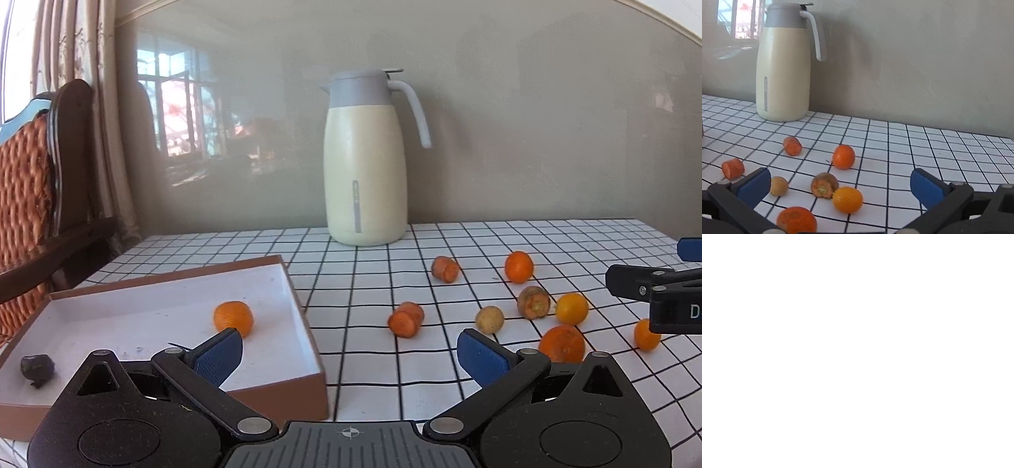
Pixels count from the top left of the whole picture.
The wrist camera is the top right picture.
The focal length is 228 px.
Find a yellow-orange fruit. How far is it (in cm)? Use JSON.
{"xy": [848, 200], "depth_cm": 25.9}
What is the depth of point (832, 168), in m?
0.36
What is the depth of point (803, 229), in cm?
20.4
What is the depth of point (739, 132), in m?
0.45
